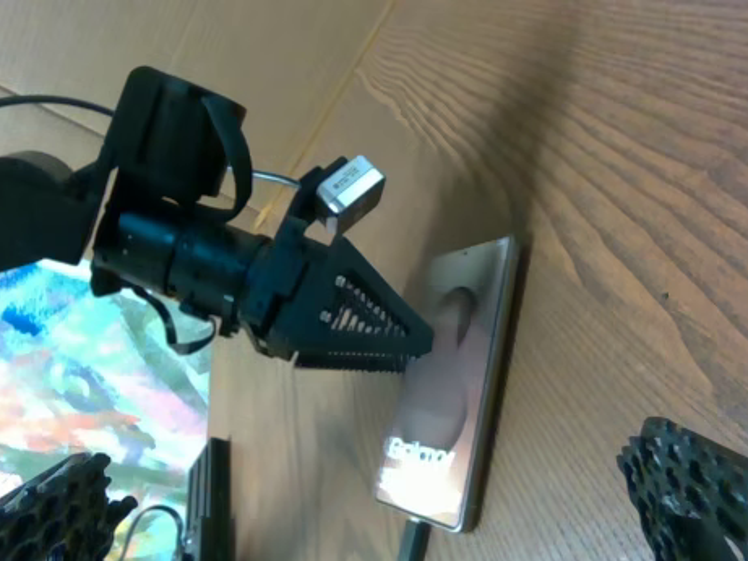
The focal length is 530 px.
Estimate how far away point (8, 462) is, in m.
1.062
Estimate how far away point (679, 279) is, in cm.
21.4
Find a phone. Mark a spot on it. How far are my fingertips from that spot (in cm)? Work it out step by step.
Where the fingertips would meet: pixel (347, 482), depth ≈ 9.5 cm
Phone: pixel (442, 430), depth ≈ 28.4 cm
Forward = object depth − fingertip depth = 28.4 − 9.5 = 18.9 cm
Right of the fingertips ≈ 5.1 cm
Down from the fingertips ≈ 4.1 cm
Distance = √(forward² + right² + down²) = √(18.9² + 5.1² + 4.1²) = 20.0 cm
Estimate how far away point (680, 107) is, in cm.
24.6
